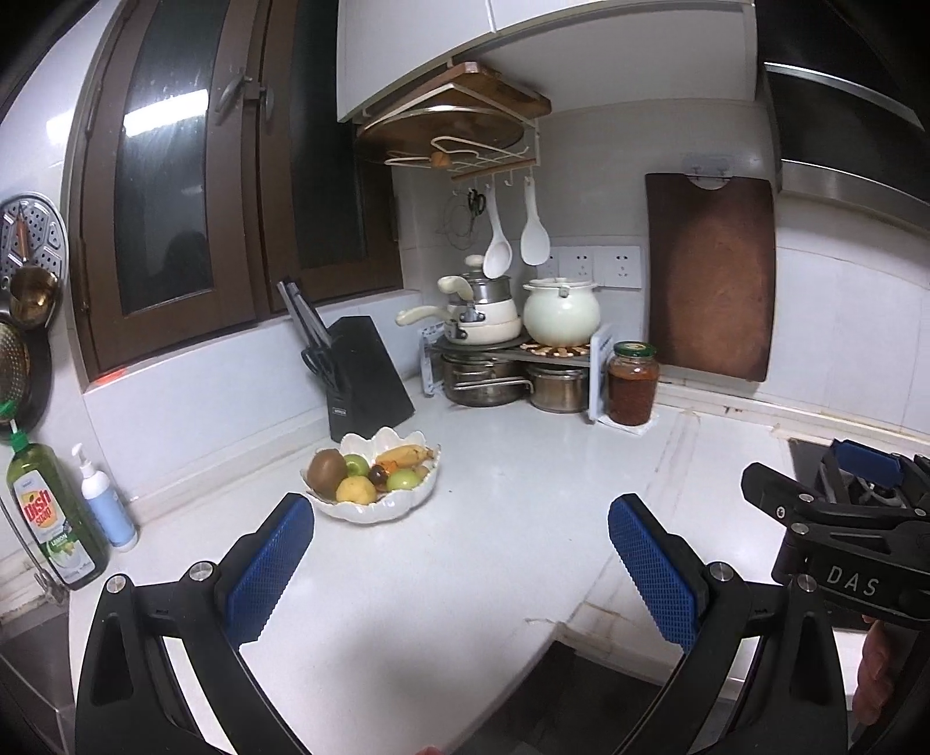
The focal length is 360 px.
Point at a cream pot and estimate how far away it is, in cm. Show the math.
Position in the image: (563, 310)
Edge pixels: (561, 277), (561, 346)
Size in pixels = 346 - 277 = 69 px
Real size: about 13.1 cm
Depth = focal length * real size / size in pixels = 360 * 13.1 / 69 = 68.3 cm
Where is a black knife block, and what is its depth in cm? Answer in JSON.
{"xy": [372, 399], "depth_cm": 65.4}
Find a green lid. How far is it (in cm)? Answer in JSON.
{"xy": [637, 349], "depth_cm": 57.9}
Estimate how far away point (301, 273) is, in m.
0.669
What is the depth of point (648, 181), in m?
0.537
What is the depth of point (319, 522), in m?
0.445
